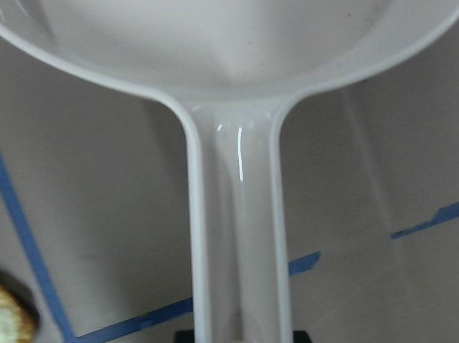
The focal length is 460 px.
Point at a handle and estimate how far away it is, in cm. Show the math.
Location: (238, 240)
Opposite edges: (194, 269), (286, 266)
Apparent span = √((286 − 194)² + (269 − 266)²) = 92 px
Actual span ≈ 2.8 cm
Distance = focal length × actual span ÷ apparent span = 460 × 2.8 ÷ 92 = 14.0 cm
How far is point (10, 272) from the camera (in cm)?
30.1
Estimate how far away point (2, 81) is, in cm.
29.1
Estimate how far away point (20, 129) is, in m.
0.29
